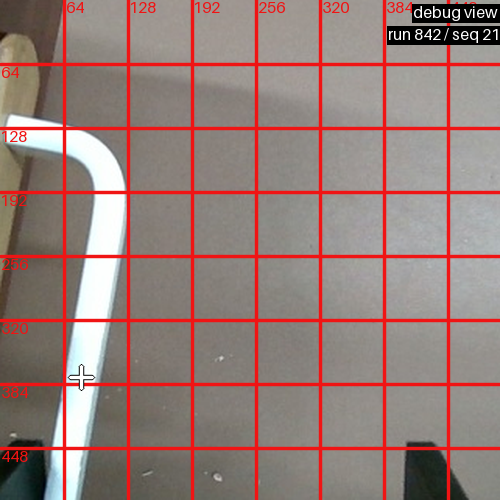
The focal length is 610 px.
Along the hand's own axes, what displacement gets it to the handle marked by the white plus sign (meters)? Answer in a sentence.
For the tool tip to get to the handle marked by the white plus sign, move it 0.033 m to the left, 0.033 m up and 0.020 m back.

